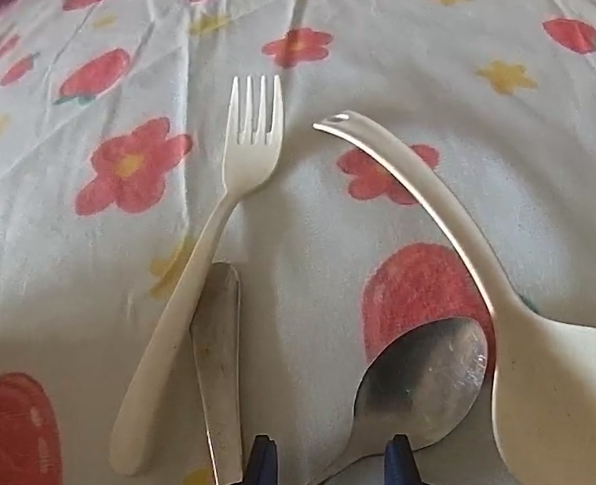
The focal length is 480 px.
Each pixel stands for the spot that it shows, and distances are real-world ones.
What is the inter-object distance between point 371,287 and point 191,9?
22.7 centimetres

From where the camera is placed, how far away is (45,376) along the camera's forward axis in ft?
0.510

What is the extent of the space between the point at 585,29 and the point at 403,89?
11.9cm

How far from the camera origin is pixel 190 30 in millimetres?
261

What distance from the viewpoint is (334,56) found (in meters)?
0.218

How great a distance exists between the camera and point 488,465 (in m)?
0.112

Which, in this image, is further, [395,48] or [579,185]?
[395,48]

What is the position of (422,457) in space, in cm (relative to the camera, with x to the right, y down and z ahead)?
(3.3, 5.7, 11.7)

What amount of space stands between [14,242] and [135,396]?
11.1cm

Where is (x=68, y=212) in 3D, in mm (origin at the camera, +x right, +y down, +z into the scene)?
(-101, -17, 198)

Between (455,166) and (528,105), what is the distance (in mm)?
51

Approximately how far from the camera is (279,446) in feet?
0.415

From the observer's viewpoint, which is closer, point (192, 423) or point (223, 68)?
point (192, 423)

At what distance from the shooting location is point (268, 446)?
10.9 centimetres

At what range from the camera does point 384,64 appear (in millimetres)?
208

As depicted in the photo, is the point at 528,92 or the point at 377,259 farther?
the point at 528,92

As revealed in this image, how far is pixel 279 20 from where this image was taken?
0.247m

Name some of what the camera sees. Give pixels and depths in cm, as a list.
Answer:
- small steel spoon (420, 378): 12.5 cm
- cream fork (208, 244): 16.7 cm
- big cream spoon (585, 417): 10.4 cm
